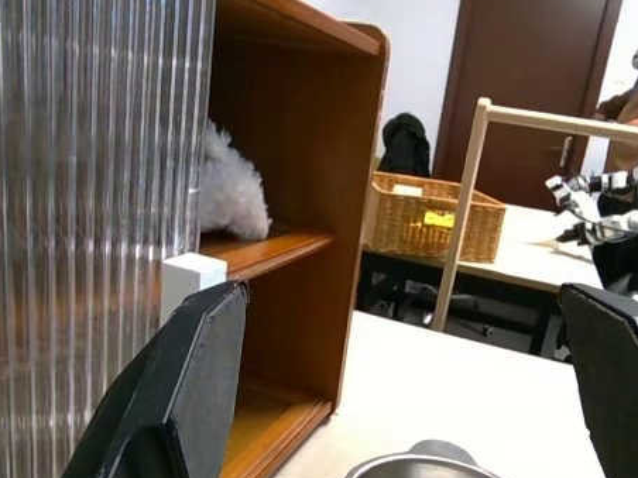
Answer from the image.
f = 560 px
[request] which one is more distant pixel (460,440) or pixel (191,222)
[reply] pixel (460,440)
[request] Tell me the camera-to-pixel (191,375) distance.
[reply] 7.9 centimeters
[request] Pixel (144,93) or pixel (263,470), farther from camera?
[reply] pixel (263,470)
